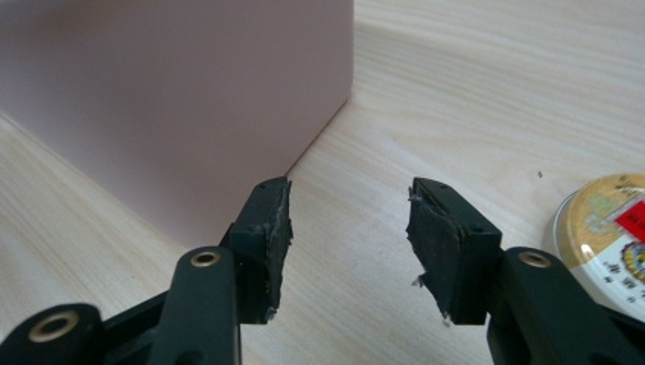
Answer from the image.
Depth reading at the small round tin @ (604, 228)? About 13.1 centimeters.
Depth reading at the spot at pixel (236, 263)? About 7.3 centimeters.
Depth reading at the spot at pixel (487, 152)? About 18.4 centimeters.
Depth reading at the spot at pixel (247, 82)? About 11.2 centimeters.
